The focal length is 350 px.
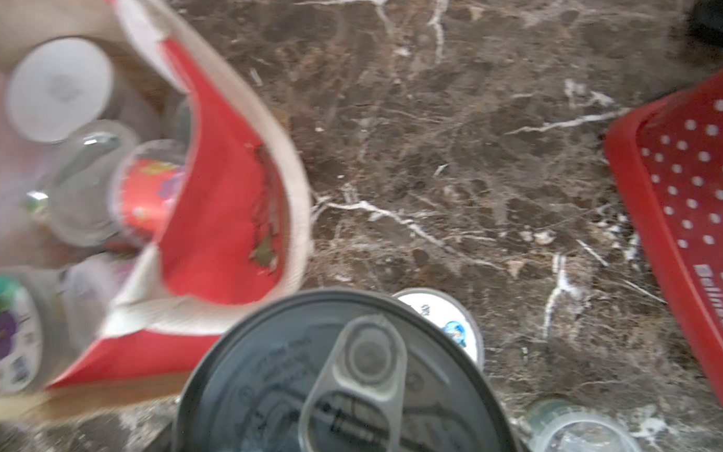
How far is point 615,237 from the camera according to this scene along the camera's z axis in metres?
0.325

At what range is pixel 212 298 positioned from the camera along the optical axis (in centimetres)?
18.2

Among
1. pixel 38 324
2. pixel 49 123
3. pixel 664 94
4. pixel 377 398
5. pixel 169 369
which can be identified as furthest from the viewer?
pixel 664 94

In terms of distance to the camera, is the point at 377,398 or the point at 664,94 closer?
the point at 377,398

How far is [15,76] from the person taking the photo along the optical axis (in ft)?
0.814

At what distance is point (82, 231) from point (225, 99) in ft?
0.424

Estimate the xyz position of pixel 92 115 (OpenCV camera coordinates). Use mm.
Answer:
(-197, -75, 241)

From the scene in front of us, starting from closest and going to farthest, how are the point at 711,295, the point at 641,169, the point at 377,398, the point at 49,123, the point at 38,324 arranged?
the point at 377,398
the point at 38,324
the point at 49,123
the point at 711,295
the point at 641,169

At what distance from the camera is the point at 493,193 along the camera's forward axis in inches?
13.65

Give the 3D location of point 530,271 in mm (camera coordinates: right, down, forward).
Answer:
(152, 39, 332)

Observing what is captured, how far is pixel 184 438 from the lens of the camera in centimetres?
7.0

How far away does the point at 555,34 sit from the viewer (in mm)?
359

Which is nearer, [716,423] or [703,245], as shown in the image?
[703,245]

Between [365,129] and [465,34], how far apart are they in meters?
0.135

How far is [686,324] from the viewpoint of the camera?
11.35 inches

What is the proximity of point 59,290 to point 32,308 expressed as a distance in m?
0.018

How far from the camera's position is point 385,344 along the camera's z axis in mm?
74

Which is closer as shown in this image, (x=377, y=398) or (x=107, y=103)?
(x=377, y=398)

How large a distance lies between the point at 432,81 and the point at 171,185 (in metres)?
0.281

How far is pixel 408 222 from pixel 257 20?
294 mm

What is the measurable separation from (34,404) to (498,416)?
0.530 feet

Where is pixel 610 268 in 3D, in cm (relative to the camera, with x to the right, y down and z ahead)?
(21.4, 3.5, 32.2)

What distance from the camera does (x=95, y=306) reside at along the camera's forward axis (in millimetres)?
174
